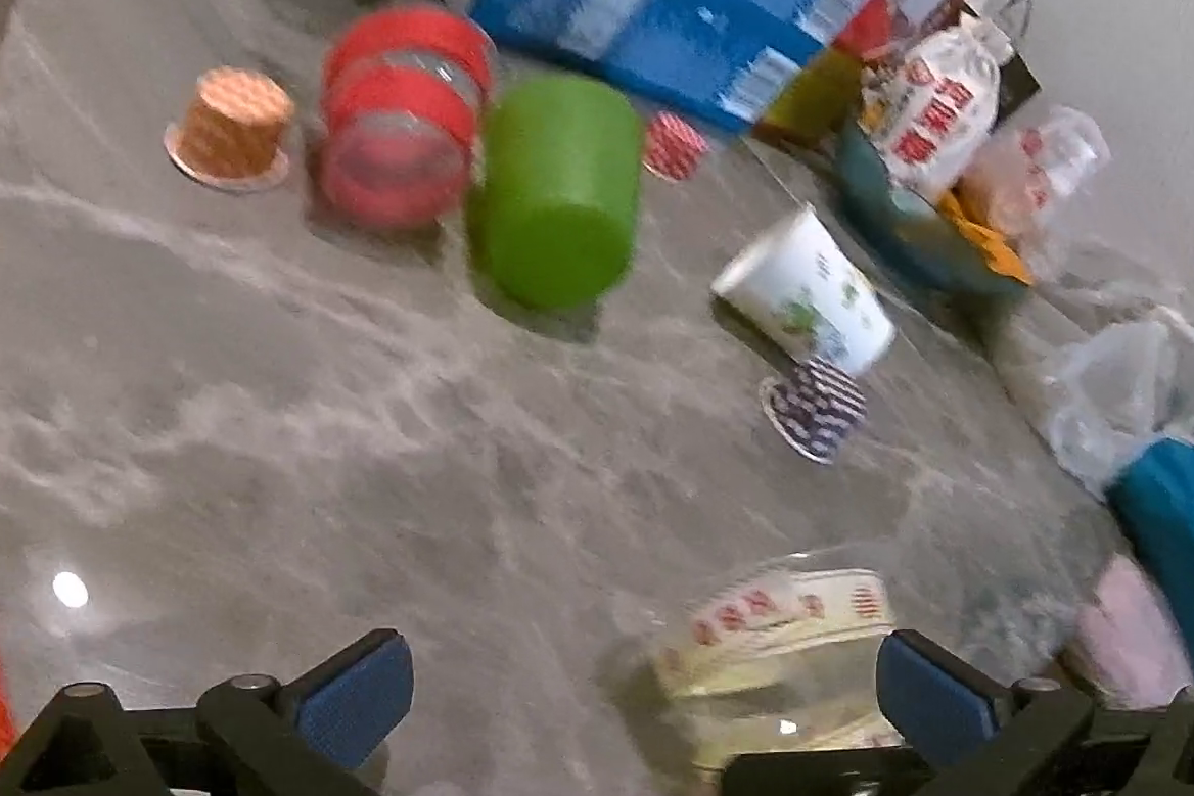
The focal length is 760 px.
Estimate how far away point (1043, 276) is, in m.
0.655
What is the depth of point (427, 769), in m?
0.163
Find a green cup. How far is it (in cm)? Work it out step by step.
Location: (560, 141)
Opposite edges: (484, 187), (637, 197)
Size in pixels = √((637 - 484)² + (197 - 187)²) = 153 px
Physical size ≈ 5.9 cm
Distance from the camera = focal length × physical size / size in pixels = 760 × 5.9 / 153 = 29.3 cm
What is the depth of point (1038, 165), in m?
0.592
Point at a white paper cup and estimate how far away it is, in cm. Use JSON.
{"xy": [793, 280], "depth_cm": 35.9}
